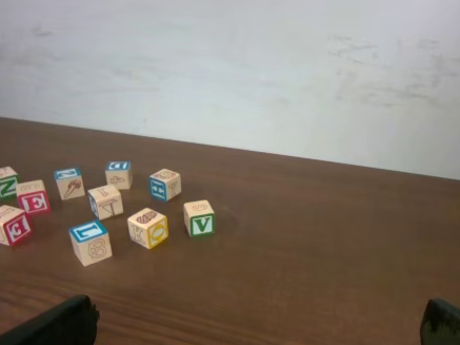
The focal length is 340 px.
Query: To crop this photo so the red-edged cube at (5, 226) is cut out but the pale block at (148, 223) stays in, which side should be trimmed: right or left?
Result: Left.
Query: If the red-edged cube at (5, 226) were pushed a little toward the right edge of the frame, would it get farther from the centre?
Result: No.
